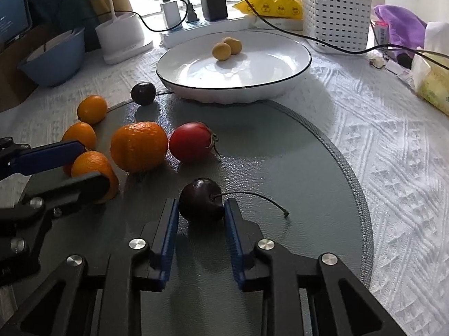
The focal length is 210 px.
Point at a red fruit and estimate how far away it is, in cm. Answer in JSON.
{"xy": [191, 141], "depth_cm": 14.5}
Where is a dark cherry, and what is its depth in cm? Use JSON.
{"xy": [201, 204], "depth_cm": 11.4}
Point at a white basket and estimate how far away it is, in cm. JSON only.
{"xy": [335, 12], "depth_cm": 20.0}
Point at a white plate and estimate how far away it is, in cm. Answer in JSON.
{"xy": [272, 68], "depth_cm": 22.5}
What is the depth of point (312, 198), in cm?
12.3
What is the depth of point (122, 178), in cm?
16.3
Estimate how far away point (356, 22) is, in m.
0.200
